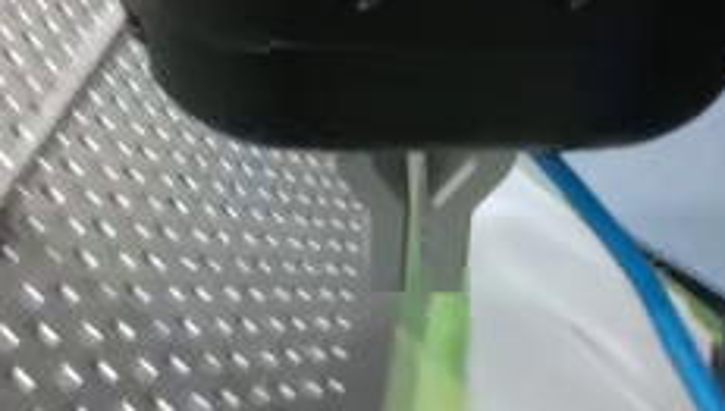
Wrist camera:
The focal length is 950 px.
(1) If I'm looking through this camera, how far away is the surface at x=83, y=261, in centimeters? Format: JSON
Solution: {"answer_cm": 31.1}
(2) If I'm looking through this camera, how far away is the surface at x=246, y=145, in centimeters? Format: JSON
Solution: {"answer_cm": 44.0}
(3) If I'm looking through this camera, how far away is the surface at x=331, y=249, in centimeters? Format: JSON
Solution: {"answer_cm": 42.5}
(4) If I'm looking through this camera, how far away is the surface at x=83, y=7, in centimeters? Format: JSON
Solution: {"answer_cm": 42.9}
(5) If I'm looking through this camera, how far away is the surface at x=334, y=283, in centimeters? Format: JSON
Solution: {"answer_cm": 40.5}
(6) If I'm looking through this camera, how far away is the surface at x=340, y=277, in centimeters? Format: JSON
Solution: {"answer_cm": 41.3}
